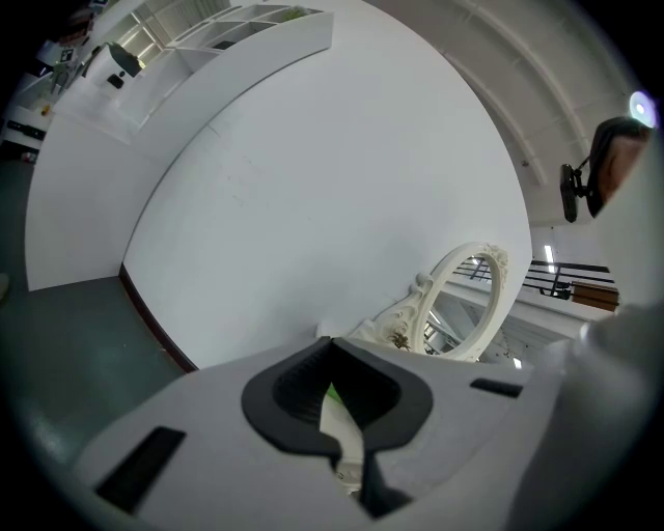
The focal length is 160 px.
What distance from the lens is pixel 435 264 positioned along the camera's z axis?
1.973ft

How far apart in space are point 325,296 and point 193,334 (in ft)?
2.129

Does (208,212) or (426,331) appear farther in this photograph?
(426,331)

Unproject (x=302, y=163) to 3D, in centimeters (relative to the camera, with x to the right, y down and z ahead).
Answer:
(-11.2, -37.9, 53.2)

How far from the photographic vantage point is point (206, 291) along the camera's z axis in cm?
53.8

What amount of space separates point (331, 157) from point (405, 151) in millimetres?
323

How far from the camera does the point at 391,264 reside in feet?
1.921

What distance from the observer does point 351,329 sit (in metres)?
0.593

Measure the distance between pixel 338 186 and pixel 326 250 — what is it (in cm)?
24.7

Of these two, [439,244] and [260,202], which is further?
[439,244]

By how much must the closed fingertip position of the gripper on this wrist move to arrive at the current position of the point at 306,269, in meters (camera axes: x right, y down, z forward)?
(-0.100, -0.029, 0.453)

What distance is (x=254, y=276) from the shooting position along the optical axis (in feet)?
1.805

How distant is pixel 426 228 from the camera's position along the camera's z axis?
0.585m

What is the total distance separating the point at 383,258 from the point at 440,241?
284 millimetres

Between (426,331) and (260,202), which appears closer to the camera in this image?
(260,202)

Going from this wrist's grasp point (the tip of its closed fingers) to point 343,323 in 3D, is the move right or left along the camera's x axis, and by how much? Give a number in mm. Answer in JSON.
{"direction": "right", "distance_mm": 40}

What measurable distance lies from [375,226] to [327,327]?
43.0 cm

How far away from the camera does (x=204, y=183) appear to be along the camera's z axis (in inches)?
19.88

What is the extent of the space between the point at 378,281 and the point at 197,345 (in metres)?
0.871

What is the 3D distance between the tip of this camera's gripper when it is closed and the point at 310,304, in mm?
483

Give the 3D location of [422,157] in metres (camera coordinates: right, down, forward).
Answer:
(0.404, -0.468, 0.557)

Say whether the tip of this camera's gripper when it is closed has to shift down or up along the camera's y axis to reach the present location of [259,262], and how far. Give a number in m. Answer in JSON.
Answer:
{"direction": "up", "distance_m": 0.051}

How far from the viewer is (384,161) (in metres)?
0.551

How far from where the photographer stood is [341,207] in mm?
556

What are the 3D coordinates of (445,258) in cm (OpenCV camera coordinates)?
(49.6, -1.6, 59.2)
